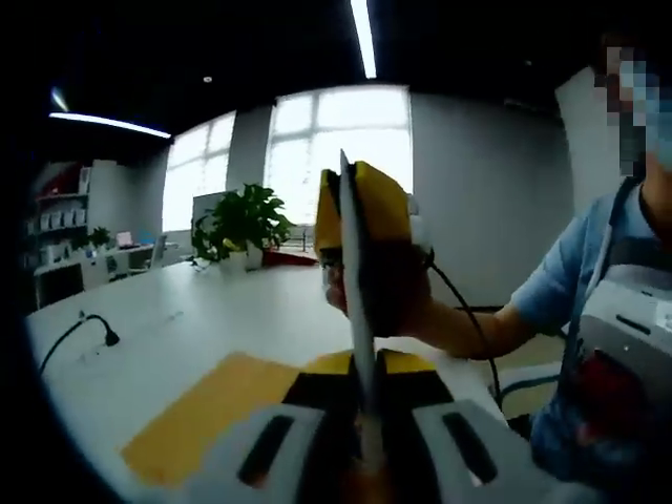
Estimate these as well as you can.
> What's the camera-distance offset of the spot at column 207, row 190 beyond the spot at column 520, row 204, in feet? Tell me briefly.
Estimated 1.6ft.
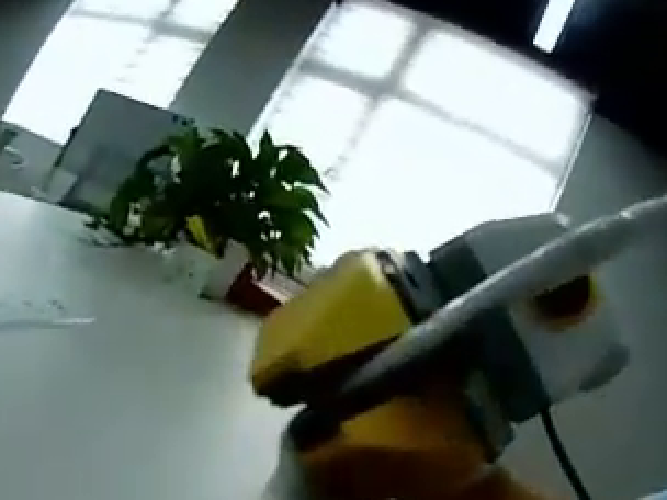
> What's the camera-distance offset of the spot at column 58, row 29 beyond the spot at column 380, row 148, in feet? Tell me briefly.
Estimated 1.9ft.
